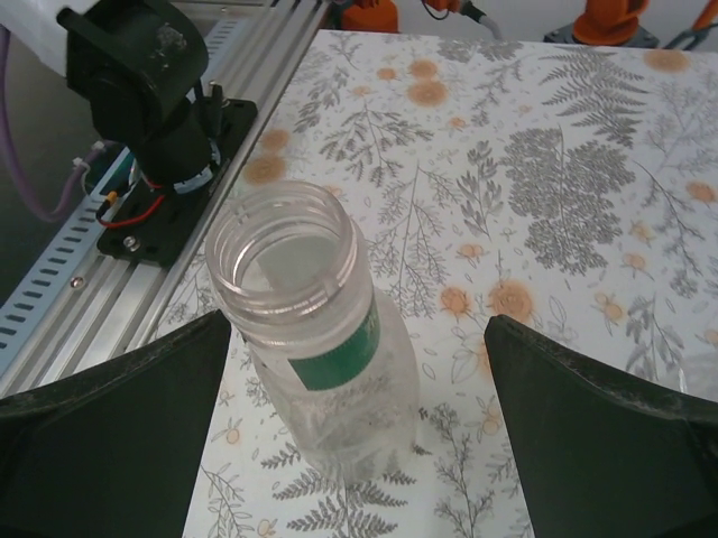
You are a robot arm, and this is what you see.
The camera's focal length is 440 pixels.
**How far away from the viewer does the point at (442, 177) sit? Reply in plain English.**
380mm.

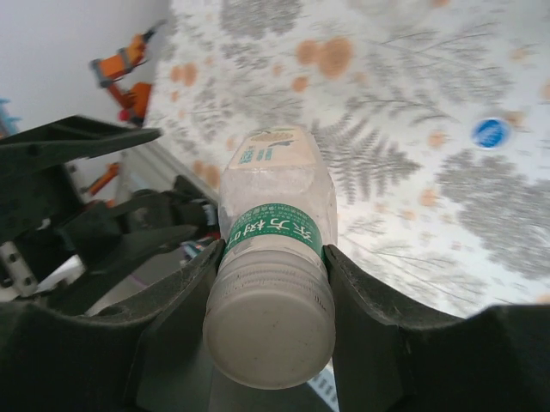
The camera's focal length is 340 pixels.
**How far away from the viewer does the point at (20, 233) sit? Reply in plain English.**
227mm.

